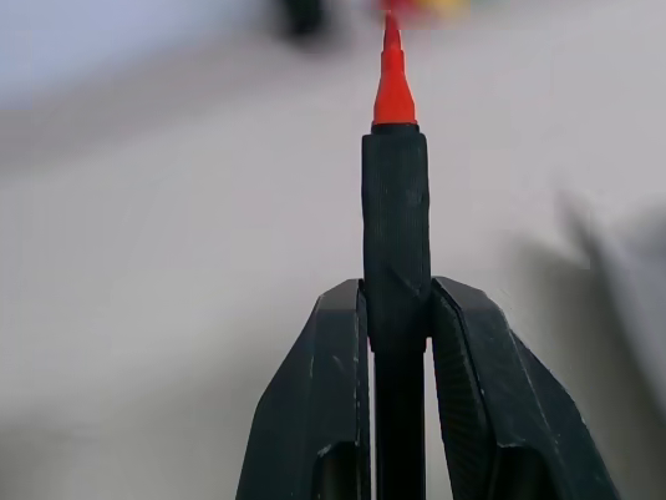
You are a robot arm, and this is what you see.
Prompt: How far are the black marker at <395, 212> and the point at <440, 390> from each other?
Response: 34 mm

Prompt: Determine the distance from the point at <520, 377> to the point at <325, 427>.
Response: 27 mm

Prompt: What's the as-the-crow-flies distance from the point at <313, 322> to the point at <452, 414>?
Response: 26 mm

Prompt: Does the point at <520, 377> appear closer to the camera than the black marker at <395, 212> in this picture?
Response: yep

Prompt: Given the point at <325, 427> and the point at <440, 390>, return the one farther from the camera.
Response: the point at <440, 390>

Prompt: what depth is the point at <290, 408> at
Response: 64 mm

